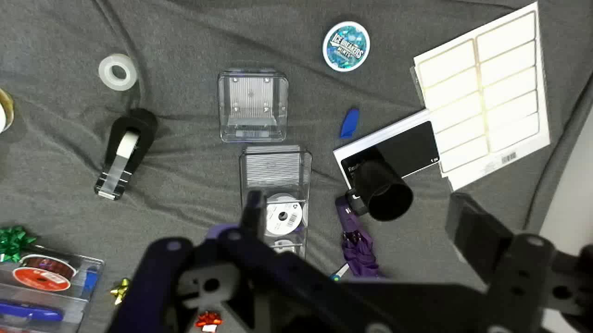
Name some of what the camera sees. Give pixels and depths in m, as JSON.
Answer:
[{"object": "mug", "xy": [376, 185], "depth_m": 0.592}, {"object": "label sheet", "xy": [486, 96], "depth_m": 0.665}]

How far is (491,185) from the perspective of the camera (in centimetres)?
78.5

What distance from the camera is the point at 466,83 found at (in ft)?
2.110

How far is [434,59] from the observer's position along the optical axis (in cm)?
61.1

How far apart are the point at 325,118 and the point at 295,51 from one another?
13.6cm

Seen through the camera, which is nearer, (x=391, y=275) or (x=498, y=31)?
(x=498, y=31)

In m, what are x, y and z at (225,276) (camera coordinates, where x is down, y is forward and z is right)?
(0.036, 0.114, -0.024)

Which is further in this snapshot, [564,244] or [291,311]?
[564,244]

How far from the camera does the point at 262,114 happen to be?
23.96 inches

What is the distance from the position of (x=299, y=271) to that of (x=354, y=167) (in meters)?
0.602

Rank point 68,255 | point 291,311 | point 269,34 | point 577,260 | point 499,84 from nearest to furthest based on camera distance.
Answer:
point 291,311
point 577,260
point 269,34
point 499,84
point 68,255

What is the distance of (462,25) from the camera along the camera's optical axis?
58.7 cm

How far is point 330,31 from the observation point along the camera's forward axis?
21.49 inches

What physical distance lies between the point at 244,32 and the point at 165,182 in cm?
31.8

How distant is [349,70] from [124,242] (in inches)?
22.37

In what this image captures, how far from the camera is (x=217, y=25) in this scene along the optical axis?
531mm

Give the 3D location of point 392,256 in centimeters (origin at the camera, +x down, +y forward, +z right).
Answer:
(22.3, 85.4, 23.8)

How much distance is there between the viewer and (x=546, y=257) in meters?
0.106
